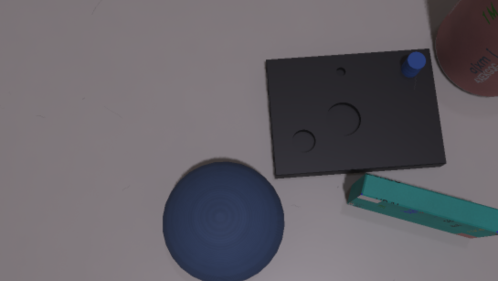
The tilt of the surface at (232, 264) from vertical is 42 deg.
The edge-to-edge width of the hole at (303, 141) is 14 millimeters.
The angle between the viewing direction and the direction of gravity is 14 deg.
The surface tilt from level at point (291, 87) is 0 deg.
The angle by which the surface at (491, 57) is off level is 90 deg.
